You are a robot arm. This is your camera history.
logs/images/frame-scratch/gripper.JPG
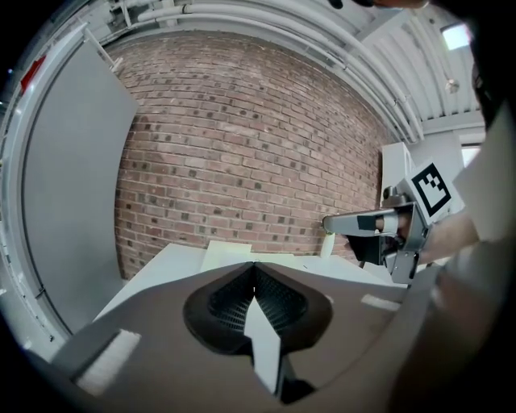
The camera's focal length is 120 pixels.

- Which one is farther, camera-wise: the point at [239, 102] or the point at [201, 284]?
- The point at [239, 102]
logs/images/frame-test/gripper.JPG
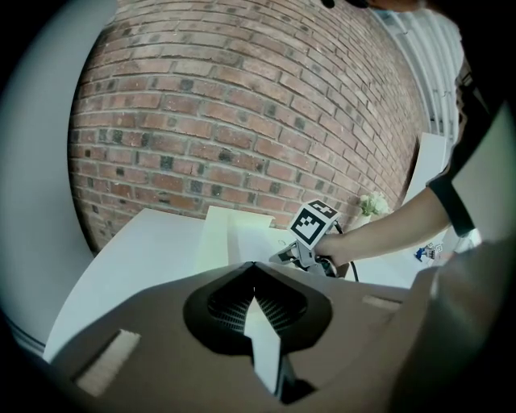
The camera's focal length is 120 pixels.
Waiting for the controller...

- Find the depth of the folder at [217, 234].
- 28.5 cm
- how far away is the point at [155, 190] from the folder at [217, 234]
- 27.2 cm
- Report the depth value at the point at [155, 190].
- 33.4 cm
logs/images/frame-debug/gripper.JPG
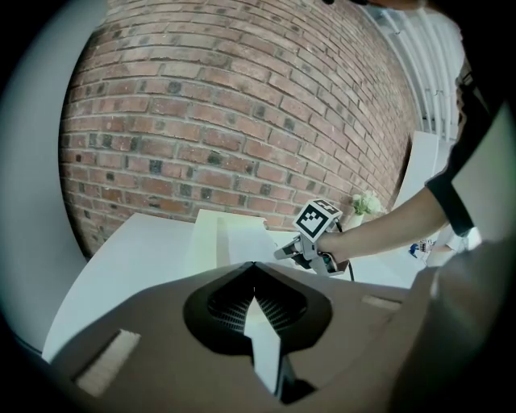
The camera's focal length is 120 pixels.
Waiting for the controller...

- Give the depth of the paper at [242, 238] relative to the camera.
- 40.3 cm
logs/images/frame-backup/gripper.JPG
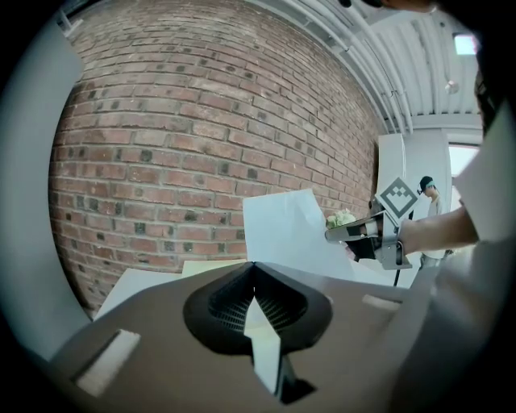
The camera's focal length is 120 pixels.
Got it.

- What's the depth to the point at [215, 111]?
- 35.0 cm
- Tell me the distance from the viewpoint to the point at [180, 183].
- 35.3 cm
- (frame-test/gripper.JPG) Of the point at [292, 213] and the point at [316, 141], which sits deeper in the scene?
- The point at [292, 213]
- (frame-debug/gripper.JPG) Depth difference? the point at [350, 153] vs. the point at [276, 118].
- 13.4 cm
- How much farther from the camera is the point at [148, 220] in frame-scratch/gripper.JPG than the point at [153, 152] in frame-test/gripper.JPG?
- 27.2 cm
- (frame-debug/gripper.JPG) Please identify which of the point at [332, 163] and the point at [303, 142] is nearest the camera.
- The point at [303, 142]
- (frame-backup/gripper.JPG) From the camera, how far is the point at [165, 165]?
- 32.2 cm
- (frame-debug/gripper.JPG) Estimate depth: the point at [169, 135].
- 27.4 cm
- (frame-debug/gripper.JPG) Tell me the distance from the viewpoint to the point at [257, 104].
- 30.4 cm
